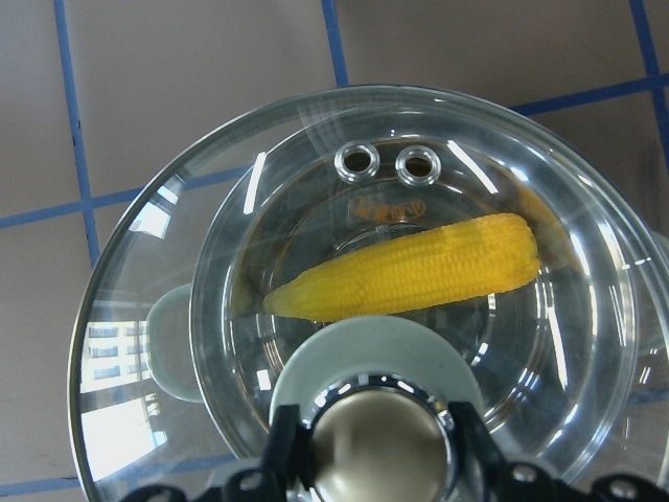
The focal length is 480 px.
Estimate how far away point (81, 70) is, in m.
0.438
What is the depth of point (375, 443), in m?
0.138
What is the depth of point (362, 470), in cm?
13.6
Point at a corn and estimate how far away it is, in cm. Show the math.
Position in the image: (479, 256)
Edge pixels: (393, 240), (407, 309)
Apparent span = √((407 − 393)² + (309 − 240)²) = 70 px
True span ≈ 4.5 cm
Depth = focal length × true span ÷ apparent span = 480 × 4.5 ÷ 70 = 30.9 cm
